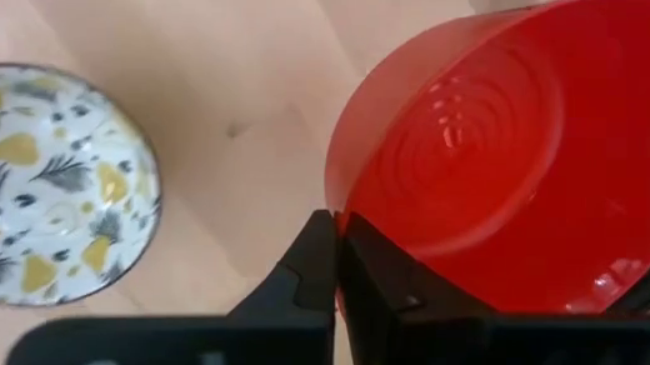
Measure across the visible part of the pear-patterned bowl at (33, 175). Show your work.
Physical span ~ 12.1 cm
Edges: (33, 65), (33, 304)
Apparent span = 304 - 65 = 239 px
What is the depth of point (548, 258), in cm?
14.9
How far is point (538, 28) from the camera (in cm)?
12.2
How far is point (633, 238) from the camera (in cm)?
13.9
